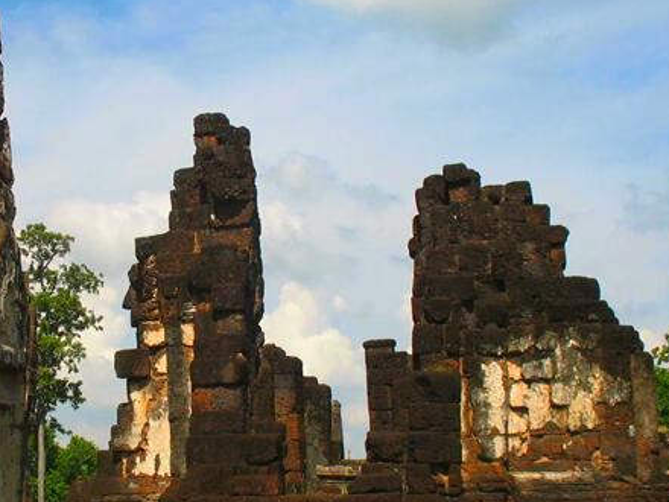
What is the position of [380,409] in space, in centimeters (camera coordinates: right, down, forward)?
(78, 271, 2422)

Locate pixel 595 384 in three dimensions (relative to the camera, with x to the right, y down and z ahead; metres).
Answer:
(3.97, 2.04, 22.00)

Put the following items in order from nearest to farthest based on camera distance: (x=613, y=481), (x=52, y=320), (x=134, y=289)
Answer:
1. (x=613, y=481)
2. (x=134, y=289)
3. (x=52, y=320)

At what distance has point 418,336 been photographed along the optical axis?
22.1 metres

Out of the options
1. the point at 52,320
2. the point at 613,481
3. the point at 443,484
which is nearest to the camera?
the point at 443,484

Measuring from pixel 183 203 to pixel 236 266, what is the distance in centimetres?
801

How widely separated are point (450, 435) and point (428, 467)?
1.95 feet

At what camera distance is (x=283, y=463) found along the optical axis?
17035 millimetres

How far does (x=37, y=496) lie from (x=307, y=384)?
16.9 metres

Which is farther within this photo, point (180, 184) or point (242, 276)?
point (180, 184)

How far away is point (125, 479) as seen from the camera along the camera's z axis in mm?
25332

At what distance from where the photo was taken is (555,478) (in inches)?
852

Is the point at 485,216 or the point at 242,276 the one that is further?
the point at 485,216

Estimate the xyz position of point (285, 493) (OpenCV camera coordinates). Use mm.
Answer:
(-590, 2891, 16814)

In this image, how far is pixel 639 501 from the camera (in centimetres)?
2057

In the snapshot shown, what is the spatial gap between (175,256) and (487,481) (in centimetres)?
880

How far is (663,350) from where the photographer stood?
54.2 metres

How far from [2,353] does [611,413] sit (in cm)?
1033

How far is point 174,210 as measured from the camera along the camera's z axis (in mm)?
28024

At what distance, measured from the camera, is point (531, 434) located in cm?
2208

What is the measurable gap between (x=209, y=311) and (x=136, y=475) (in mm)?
4628

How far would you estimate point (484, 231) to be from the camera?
28.0 meters

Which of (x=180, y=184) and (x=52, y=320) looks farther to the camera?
(x=52, y=320)
